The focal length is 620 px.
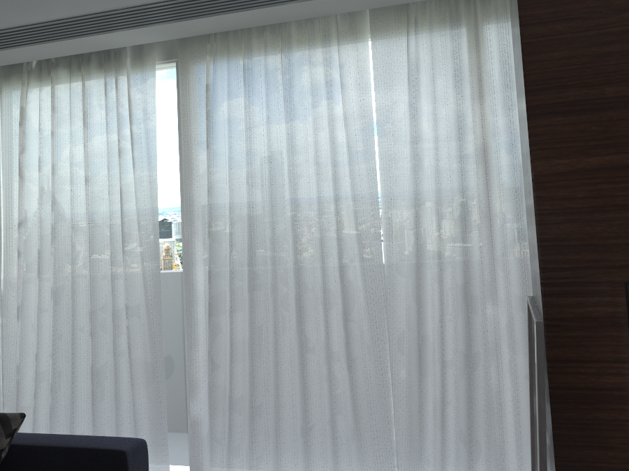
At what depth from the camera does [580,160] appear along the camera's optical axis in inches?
50.7

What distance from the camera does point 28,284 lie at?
12.5 feet

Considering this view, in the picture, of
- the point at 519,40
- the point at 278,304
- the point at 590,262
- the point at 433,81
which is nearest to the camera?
the point at 590,262

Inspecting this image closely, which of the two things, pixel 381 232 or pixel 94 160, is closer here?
pixel 381 232

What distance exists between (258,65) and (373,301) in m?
1.41

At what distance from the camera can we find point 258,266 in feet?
10.8

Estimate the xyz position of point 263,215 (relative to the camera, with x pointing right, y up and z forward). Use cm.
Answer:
(-27, 11, 333)

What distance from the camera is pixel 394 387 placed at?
3.11 m

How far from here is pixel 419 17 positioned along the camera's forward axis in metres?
3.07

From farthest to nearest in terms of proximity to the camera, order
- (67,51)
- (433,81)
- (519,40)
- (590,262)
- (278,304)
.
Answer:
(67,51), (278,304), (433,81), (519,40), (590,262)

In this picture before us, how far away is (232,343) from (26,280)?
1.41 m

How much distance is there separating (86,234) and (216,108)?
1.15 metres

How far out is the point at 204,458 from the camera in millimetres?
3430

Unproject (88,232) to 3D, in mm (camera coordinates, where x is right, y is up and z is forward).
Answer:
(-1320, 19, 3635)

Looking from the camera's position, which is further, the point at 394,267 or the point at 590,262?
the point at 394,267

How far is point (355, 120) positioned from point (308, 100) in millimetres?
287

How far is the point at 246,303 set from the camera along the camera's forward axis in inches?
133

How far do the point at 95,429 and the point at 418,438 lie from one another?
1847mm

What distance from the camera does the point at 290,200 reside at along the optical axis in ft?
10.6

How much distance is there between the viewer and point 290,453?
3.30 meters

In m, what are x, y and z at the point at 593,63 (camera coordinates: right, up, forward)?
(0.59, 0.36, 1.28)

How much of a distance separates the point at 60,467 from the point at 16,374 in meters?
1.13
